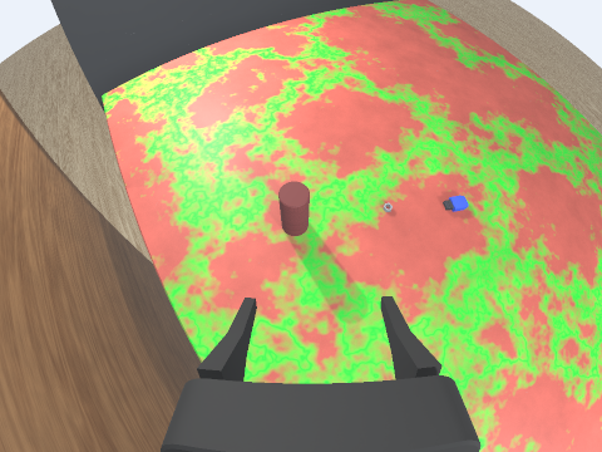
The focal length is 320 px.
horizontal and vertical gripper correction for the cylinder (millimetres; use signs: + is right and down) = [-22, -19]
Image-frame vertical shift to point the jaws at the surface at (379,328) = down
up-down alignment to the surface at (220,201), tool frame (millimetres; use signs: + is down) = -5
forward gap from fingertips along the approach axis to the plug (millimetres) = 194
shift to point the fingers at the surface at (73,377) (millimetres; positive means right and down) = [-288, 147]
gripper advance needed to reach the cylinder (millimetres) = 122
